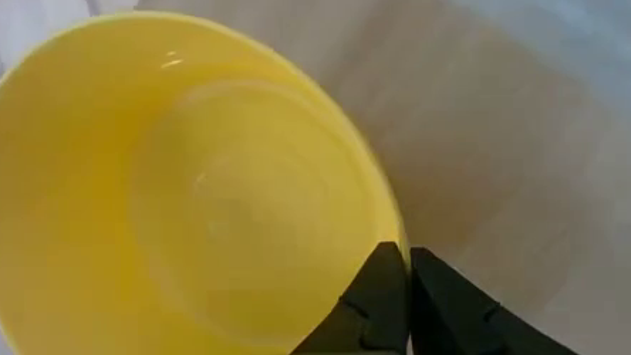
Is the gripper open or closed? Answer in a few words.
Closed on a rim
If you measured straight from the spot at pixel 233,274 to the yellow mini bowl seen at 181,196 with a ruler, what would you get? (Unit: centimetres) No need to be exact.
3 cm
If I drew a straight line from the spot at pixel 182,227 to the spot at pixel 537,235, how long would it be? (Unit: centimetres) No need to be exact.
20 cm
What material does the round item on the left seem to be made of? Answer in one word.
Plastic
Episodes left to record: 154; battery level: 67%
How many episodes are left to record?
There are 154 episodes left to record.
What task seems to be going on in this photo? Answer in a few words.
Picking up or moving a bowl
